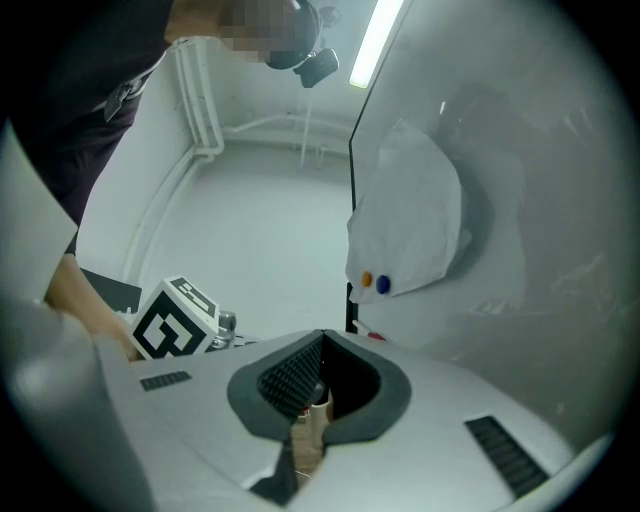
point (324, 152) depth beyond point (376, 329): 1.99 metres.
camera distance point (351, 329) minus point (447, 168): 0.20 metres.
direct distance point (324, 152)–point (351, 329): 2.64 metres.
measured distance point (214, 153) to point (252, 215): 0.96 metres.
distance point (297, 160) to point (447, 168): 2.40 metres.
point (214, 153) depth value: 1.41 metres.
